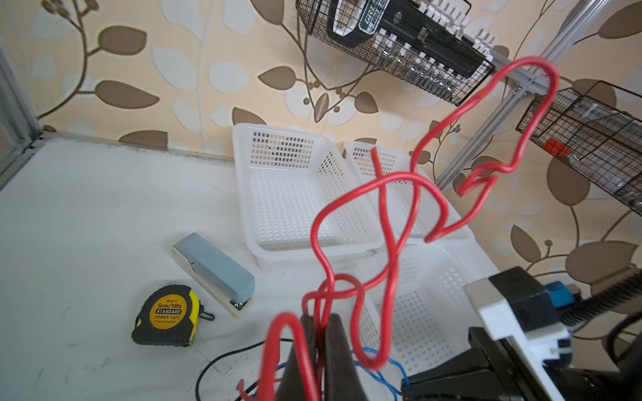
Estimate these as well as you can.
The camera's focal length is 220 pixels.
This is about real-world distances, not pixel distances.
Measure how far the point at x=229, y=238 and the point at x=110, y=50 are from each other. Roughly is fine.
About 39 centimeters.
Can you tell me which is farther away, the point at x=558, y=228 or the point at x=110, y=50?
The point at x=558, y=228.
Tell me whether the point at x=265, y=62 is closer to the camera than the point at x=436, y=149.
Yes.
How much further away from here is the point at x=251, y=112 than the point at x=229, y=238? Roughly is fine.
About 12 centimeters.
Give me the range from the camera to the point at x=144, y=52. Roughly is fine.
About 43 centimeters.
